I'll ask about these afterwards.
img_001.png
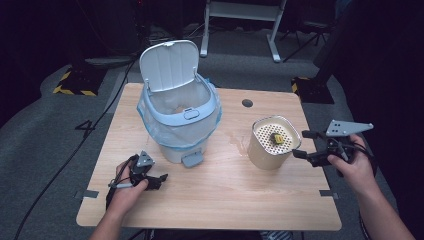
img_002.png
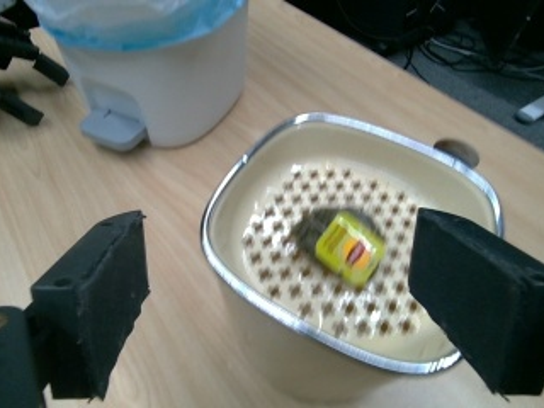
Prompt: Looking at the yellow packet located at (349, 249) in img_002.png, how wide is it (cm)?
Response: 3.2 centimetres

